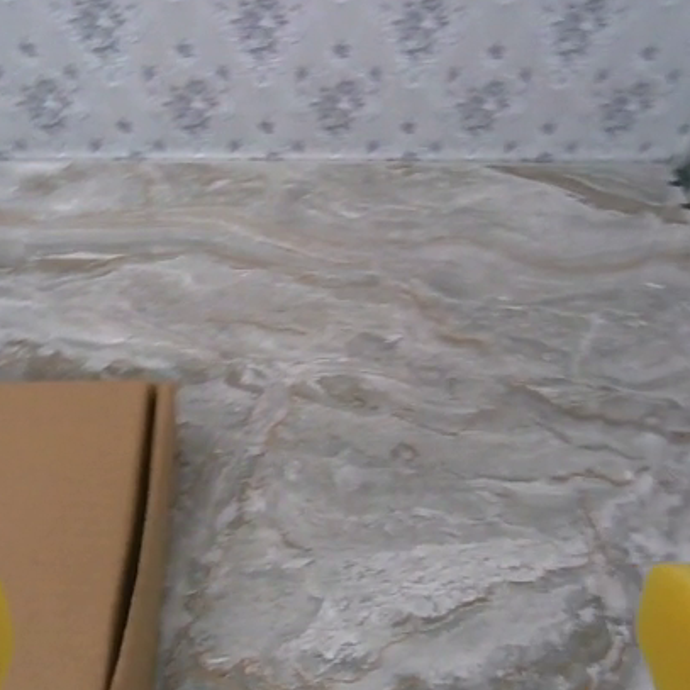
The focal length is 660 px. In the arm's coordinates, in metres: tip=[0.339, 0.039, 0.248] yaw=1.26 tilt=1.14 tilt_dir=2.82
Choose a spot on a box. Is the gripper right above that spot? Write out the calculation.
Box: pixel (33, 485)
Going straight down, the gripper lands: below the picture
Error right in the picture ~ -0.128 m
Error up in the picture ~ 0.114 m
Picture right, in the arm's axes = (cos(yaw), sin(yaw)) = (cos(1.26), sin(1.26)) = (0.306, 0.952)
Picture up, in the arm's axes = (-sin(yaw), cos(yaw)) = (-0.952, 0.306)
Move = error right * picture right + error up * picture up = -0.128 * (0.306, 0.952) + 0.114 * (-0.952, 0.306) = (-0.148, -0.087) m
New position = tip + move = (0.339, 0.039) + (-0.148, -0.087) = (0.191, -0.048) m
Distance to move = sqrt((-0.148)**2 + (-0.087)**2) = 0.172 m
Lined up (within 0.02 m)? 0.172 >= 0.02, so no
